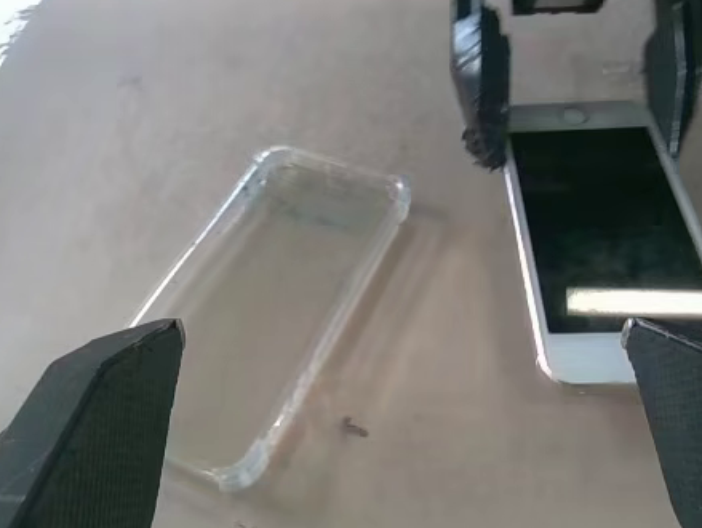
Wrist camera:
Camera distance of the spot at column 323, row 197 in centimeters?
Approximately 23.4cm.
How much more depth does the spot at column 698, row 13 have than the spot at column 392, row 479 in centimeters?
Approximately 4.5cm.
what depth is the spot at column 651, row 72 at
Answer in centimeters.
Approximately 23.0cm.
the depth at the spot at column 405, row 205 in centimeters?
Approximately 23.0cm.
